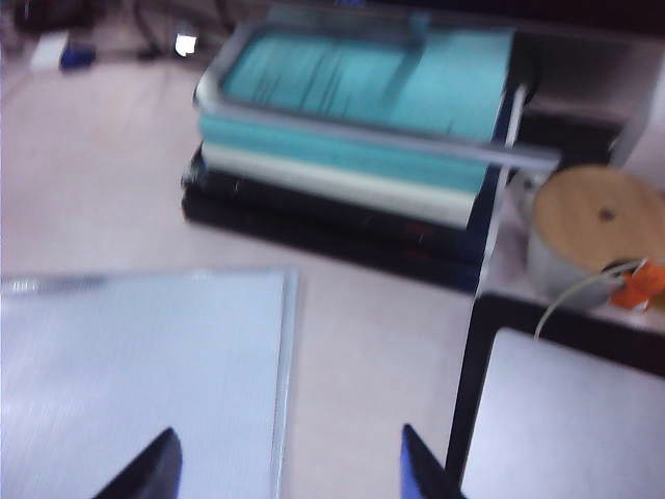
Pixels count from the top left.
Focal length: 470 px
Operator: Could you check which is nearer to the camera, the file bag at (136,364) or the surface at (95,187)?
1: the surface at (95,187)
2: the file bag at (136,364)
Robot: 2
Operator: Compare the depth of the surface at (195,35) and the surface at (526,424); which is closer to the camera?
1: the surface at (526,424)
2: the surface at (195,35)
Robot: 1
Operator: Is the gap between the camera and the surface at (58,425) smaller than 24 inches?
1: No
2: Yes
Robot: 2
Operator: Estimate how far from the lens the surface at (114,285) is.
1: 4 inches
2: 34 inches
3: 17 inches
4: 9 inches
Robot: 3
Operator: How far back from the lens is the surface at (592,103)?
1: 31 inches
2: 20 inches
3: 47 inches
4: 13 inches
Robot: 2
